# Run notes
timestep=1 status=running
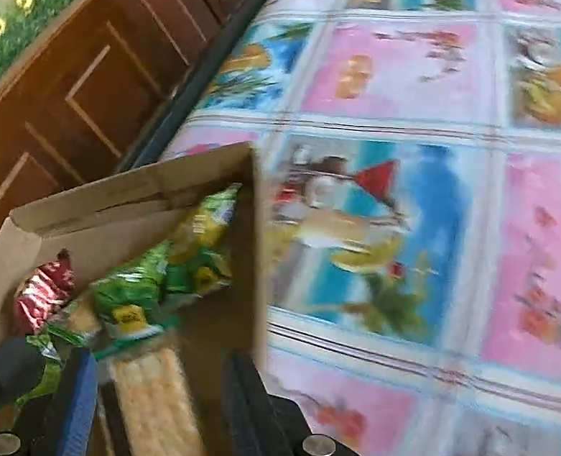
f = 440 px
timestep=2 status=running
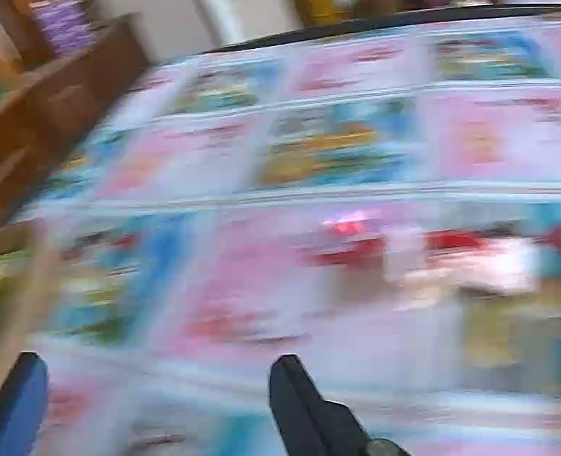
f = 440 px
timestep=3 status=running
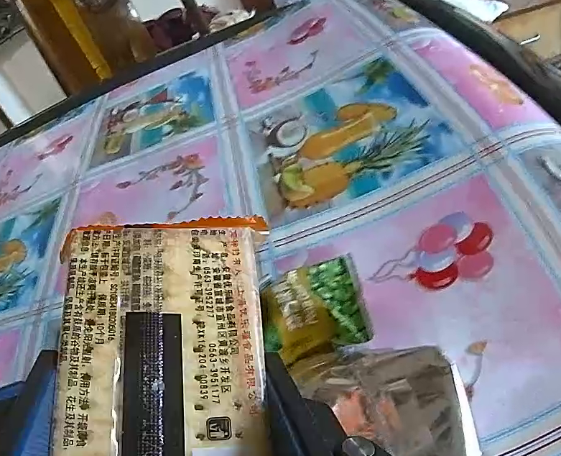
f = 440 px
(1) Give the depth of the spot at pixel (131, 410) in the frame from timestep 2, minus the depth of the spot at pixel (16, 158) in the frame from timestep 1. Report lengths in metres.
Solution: -0.667 metres.
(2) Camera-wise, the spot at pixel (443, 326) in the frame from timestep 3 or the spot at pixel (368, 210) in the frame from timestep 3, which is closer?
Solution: The spot at pixel (443, 326) in the frame from timestep 3.
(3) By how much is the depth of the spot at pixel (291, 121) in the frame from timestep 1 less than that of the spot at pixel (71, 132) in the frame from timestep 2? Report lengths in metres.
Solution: 1.047 metres.
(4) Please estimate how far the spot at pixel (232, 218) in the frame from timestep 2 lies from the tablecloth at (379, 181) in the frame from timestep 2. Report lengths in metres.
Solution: 0.107 metres.
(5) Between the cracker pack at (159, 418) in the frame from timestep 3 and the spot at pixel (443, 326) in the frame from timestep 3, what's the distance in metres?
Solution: 0.136 metres.
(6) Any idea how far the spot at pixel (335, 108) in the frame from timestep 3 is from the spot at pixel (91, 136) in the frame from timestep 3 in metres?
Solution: 0.261 metres.
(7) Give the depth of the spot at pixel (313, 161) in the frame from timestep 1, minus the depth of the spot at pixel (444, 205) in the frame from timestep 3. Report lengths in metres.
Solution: 0.061 metres.
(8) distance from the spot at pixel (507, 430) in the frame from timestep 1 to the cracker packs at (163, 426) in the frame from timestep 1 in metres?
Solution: 0.153 metres.
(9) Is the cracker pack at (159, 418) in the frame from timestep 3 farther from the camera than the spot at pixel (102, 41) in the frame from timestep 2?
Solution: Nope.
